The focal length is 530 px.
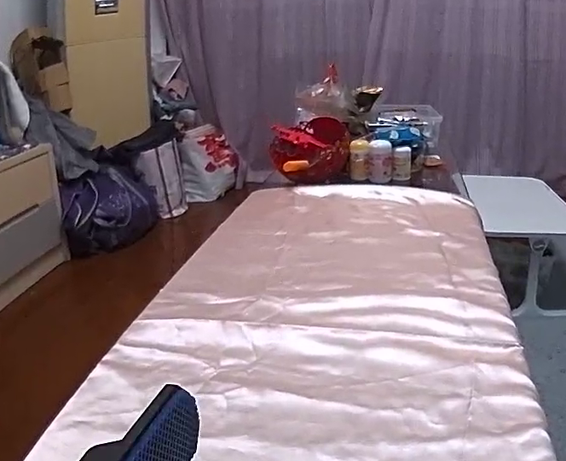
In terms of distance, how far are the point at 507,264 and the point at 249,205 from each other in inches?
32.40

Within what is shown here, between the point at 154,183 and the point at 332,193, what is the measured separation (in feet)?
4.554

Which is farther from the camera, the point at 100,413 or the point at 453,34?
the point at 453,34

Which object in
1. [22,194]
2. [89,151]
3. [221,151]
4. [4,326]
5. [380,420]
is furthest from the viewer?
[221,151]

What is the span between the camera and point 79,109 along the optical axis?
7.456ft

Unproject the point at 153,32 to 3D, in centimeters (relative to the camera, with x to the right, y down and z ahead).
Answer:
(-74.3, -104.8, 265.5)

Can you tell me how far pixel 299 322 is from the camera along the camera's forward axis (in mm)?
704

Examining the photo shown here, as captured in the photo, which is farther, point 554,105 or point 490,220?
point 554,105

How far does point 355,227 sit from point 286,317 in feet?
1.207

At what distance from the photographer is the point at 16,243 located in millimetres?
1744

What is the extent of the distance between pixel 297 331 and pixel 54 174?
63.15 inches

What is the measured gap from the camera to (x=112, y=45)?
2335 millimetres

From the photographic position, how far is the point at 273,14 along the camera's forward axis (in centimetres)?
254.2

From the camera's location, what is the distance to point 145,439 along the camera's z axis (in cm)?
9.6

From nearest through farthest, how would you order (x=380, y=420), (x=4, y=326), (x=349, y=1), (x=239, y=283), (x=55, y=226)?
(x=380, y=420) → (x=239, y=283) → (x=4, y=326) → (x=55, y=226) → (x=349, y=1)

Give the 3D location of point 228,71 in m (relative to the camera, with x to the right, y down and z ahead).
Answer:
(-0.312, -0.838, 2.713)

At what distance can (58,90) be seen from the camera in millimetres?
2172

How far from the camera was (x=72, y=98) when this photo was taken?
7.339ft

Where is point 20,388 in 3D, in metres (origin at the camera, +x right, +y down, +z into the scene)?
(-0.745, 0.410, 1.273)

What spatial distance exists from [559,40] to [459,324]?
2176 millimetres

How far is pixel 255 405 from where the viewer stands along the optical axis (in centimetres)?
54.7

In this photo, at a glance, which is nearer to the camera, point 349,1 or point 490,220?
point 490,220

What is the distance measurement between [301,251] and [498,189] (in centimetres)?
101.9
